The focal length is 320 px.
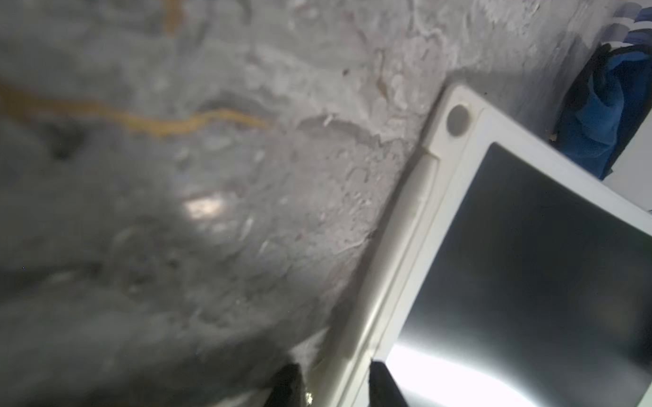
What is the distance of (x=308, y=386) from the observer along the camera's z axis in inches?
4.10

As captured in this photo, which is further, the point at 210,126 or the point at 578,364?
the point at 578,364

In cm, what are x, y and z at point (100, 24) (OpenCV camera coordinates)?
(-2.3, -1.7, 3.3)

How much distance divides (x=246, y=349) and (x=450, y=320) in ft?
0.240

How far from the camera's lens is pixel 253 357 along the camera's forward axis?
0.072m

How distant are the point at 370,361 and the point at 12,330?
3.13 inches

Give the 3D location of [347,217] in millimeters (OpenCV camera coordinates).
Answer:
(5, 3, 78)

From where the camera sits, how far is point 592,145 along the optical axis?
32.9 cm

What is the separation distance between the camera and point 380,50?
0.063 m

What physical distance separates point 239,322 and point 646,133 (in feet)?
2.819

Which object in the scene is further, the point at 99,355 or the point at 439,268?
the point at 439,268

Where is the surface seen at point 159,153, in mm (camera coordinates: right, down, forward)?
(-21, -6, 41)

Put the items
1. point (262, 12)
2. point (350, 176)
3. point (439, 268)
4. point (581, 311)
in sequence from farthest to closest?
1. point (581, 311)
2. point (439, 268)
3. point (350, 176)
4. point (262, 12)

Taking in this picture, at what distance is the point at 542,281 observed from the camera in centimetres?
12.5

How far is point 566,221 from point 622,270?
0.058 meters

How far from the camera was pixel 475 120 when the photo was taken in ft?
0.291

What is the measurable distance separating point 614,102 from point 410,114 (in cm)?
37.1

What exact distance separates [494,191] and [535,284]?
50mm

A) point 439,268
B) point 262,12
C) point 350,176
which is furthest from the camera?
point 439,268

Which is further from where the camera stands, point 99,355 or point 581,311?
point 581,311

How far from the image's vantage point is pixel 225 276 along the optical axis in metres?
0.056

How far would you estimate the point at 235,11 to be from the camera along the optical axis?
0.041 meters

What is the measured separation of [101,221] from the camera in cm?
4.0
